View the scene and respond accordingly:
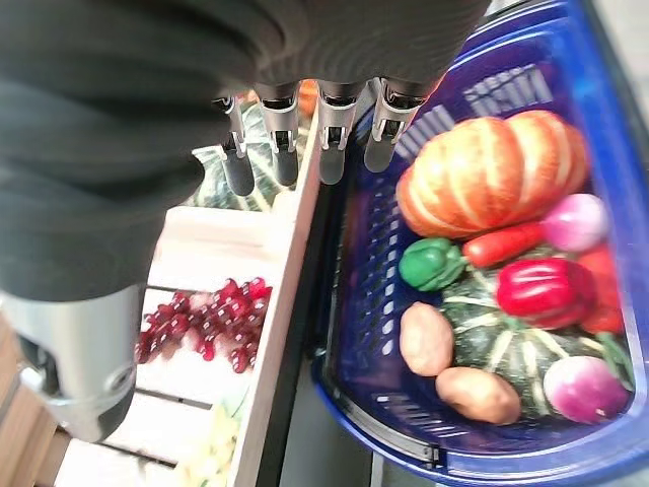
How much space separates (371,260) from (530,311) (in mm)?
193

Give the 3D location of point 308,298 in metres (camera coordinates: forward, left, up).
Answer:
(0.376, 0.000, -0.044)

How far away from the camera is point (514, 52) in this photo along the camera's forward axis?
1.221ft

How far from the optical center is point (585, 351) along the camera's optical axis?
0.35 meters

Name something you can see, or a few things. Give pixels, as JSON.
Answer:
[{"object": "dark green striped squash", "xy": [496, 340]}, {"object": "purple onion", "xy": [574, 221]}, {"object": "carrot", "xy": [504, 245]}]

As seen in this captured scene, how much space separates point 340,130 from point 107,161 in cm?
11.1

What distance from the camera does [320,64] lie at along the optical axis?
8.1 centimetres

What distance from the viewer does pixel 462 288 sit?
44.3 centimetres

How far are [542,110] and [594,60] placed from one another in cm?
17.1

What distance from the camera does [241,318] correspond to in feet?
1.31

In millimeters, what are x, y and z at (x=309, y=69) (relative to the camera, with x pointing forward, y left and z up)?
(83, 0, 49)

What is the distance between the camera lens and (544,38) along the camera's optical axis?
33.9 cm

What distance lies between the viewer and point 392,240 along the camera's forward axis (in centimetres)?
49.9

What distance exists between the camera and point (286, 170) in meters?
0.16

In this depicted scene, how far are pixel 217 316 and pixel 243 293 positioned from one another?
0.188 ft

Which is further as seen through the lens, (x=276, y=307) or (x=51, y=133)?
(x=276, y=307)

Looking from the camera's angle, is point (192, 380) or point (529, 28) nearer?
point (529, 28)

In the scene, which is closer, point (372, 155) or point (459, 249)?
point (372, 155)
